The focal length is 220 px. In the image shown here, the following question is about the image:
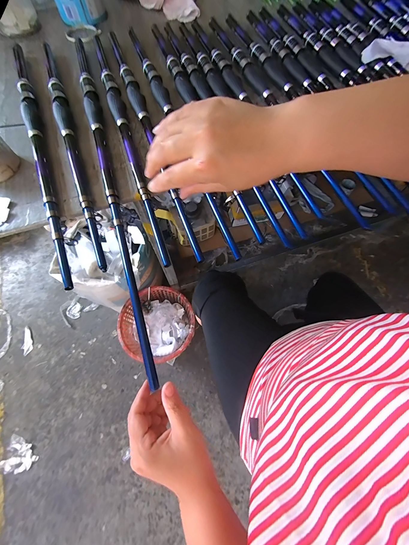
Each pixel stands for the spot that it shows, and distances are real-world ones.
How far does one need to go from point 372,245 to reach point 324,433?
1.41 meters

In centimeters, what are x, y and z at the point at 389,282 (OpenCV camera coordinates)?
(98.0, 5.5, 116.8)

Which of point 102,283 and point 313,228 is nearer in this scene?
point 102,283

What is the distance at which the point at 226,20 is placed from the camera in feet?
1.96

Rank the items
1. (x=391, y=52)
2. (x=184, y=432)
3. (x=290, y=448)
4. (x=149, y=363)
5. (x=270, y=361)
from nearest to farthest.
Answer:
(x=290, y=448)
(x=184, y=432)
(x=149, y=363)
(x=270, y=361)
(x=391, y=52)

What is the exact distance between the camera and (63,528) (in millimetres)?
805

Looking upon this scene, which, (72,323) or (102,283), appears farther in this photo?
(72,323)

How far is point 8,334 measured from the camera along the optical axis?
3.501ft

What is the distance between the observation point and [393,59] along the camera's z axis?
1.674 ft

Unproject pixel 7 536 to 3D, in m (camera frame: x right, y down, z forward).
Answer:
(-0.699, 0.935, 0.781)

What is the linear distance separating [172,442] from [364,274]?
4.326 ft

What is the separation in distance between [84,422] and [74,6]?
1386 millimetres

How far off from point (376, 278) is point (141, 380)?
1303 millimetres

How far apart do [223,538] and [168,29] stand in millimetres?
969

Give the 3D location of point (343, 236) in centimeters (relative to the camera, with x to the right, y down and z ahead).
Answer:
(78.3, -20.2, 124.3)

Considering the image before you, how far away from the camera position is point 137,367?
3.378ft

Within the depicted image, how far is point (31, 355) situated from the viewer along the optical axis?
1.03m

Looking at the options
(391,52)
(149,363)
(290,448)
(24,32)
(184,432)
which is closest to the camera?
(290,448)

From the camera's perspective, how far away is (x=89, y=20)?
0.60 metres

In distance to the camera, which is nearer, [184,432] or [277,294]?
[184,432]

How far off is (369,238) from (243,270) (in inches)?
30.90

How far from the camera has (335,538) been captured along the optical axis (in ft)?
0.49

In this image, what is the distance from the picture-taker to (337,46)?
21.64 inches
